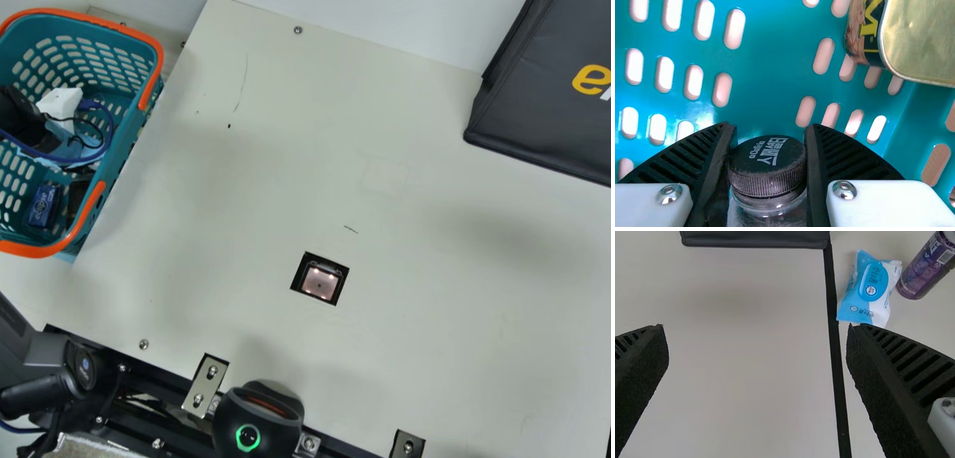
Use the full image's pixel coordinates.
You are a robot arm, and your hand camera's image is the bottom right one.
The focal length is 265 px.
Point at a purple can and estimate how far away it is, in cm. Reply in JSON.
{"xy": [938, 260], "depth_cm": 39.1}
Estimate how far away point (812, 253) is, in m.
0.53
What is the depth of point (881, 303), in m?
0.43
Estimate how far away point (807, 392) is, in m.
0.42
